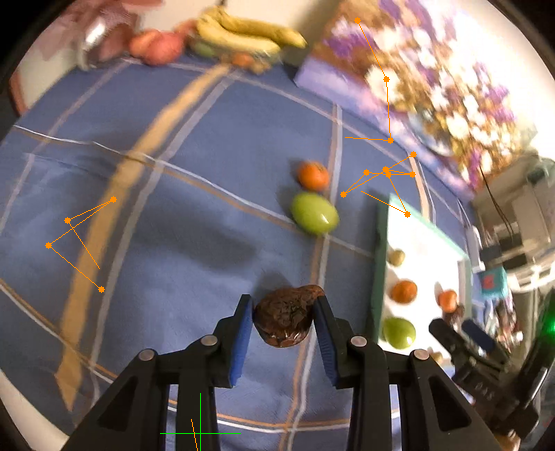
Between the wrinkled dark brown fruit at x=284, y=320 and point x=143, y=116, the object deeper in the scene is point x=143, y=116.
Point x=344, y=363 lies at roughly 6 cm from the camera.
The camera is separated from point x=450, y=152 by 36 cm.
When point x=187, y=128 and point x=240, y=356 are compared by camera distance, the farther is point x=187, y=128.
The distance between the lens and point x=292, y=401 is 17 cm.
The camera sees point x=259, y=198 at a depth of 22 cm.
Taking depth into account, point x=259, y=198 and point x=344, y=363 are 19 cm apart.
